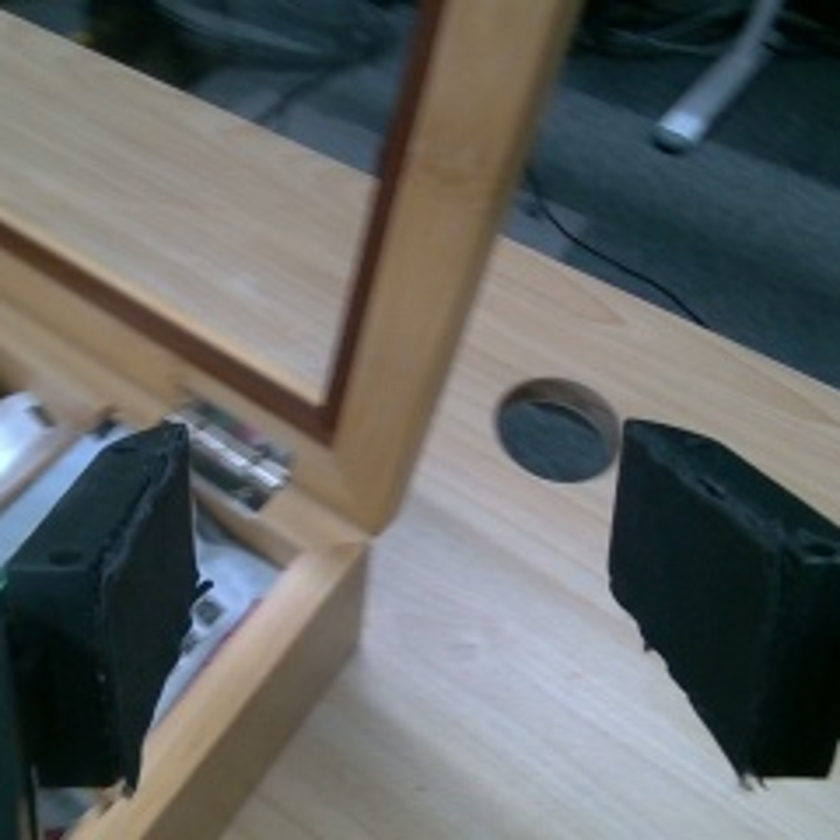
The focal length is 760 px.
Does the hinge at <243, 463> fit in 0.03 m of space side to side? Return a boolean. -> True
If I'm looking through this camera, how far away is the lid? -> ~0.344 m
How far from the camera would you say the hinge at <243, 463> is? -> ~0.199 m
